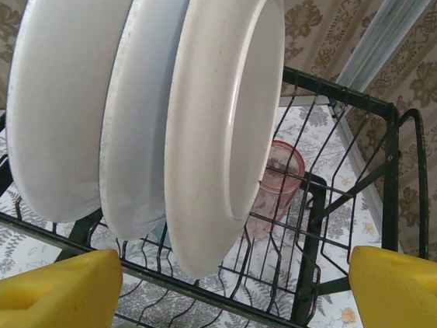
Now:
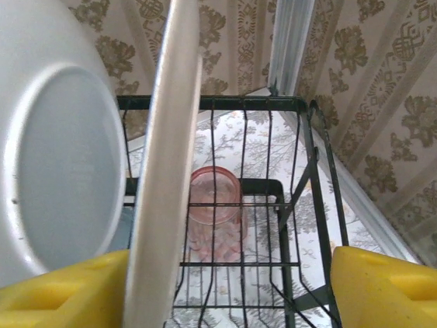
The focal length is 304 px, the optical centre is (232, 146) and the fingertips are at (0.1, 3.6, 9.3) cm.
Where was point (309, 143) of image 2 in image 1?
[394, 145]
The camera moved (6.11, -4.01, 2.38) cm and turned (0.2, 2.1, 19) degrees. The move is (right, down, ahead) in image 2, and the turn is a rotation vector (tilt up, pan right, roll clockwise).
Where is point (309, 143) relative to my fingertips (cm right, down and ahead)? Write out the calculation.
Same point in image 1: (394, 145)
Lens distortion: small
Without the rotation = (394, 145) rotated by (-0.2, -2.1, -19) degrees = (371, 96)
Disparity in x = 371 − 309 = 62 px
Pixels from centre = 371 − 232 = 139 px
Depth = (focal length × move right − pixels from centre × move ahead) / disparity = (304 × 6.11 − 139 × 2.38) / 62 = (1857.44 − 330.82) / 62 = 1526.62 / 62 = 24.6 cm
Right of the camera = (x − centre x) × depth / focal length = (309 − 232) × 24.6 / 304 = 6.2 cm
Down from the camera = (y − centre y) × depth / focal length = (143 − 146) × 24.6 / 304 = -0.2 cm
Offset = (right, down, depth) − fingertips = (6.2, -0.2, 24.6) − (0.1, 3.6, 9.3) = (6.1, -3.8, 15.3) cm
Would the fingertips close on that exact spot? no
